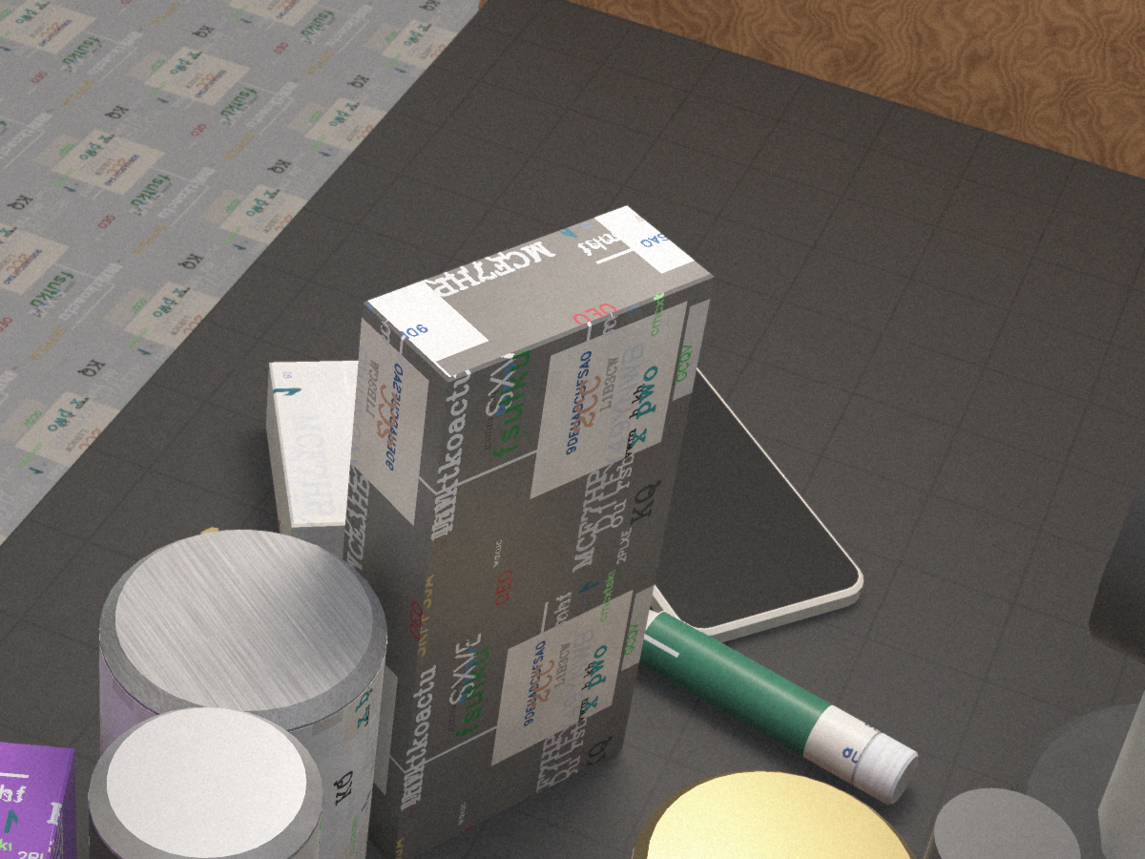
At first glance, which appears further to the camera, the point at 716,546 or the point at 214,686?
the point at 716,546

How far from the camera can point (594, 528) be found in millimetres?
672

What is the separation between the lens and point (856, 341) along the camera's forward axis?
932mm

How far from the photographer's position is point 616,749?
75.4cm

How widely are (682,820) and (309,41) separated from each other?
1.665 m

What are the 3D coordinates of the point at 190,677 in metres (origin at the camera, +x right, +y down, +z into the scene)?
(-0.096, 0.062, 0.609)

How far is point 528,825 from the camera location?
2.393ft

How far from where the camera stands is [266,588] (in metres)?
0.636

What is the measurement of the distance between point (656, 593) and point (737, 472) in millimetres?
70

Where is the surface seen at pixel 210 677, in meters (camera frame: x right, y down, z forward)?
(-0.091, 0.062, 0.610)

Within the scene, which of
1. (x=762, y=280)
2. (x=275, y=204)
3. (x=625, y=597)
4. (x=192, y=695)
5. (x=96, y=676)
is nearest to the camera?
(x=192, y=695)

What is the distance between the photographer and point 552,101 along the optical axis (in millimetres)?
1036

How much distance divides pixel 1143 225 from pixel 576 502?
44.3 cm

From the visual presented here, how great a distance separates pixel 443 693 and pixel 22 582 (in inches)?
7.08

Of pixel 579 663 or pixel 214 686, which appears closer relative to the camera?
pixel 214 686

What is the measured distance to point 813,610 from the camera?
809 millimetres

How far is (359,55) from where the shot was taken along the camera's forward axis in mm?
2255
